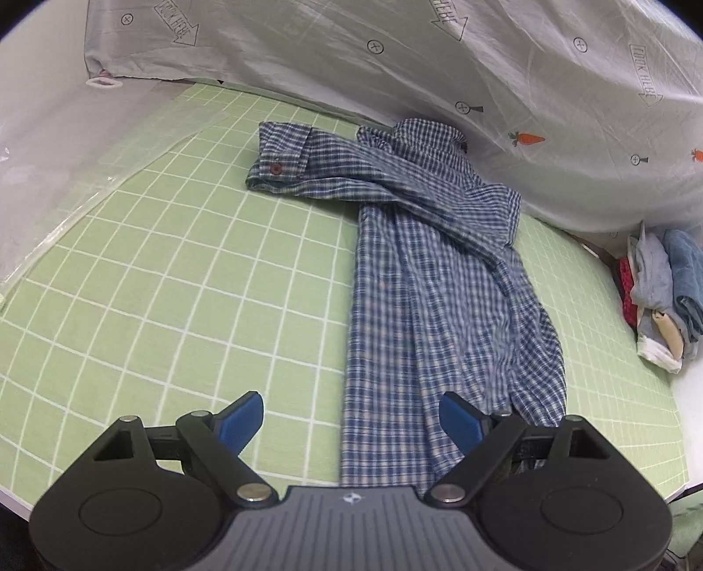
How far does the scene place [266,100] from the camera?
0.488 m

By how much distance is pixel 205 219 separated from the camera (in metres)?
0.305

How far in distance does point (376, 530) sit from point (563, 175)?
0.732 m

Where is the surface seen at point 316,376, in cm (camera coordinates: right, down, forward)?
(-2.6, 4.8, 26.5)

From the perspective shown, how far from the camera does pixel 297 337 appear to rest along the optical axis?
0.908 ft

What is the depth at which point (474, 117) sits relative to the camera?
0.485 meters

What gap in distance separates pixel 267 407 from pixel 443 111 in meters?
0.563

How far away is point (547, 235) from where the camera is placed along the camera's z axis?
0.621 m

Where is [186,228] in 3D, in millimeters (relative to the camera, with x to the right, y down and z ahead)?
(-162, -89, 291)

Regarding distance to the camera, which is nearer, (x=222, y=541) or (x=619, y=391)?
(x=222, y=541)

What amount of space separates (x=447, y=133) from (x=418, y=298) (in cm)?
39.1

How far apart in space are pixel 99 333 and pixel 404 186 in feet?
1.179

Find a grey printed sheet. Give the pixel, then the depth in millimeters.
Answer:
(396, 66), 437 millimeters

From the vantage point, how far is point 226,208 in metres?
0.322

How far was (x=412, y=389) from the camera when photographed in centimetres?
27.9

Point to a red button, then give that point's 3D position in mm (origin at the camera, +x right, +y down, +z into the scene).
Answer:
(276, 167), at (-82, -171, 341)

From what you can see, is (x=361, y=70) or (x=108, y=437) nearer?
(x=108, y=437)

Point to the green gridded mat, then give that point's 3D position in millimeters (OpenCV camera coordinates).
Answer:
(176,281), at (-151, -31, 259)

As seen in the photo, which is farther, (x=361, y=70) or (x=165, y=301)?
(x=361, y=70)

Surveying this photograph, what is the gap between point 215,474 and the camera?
6.5 centimetres
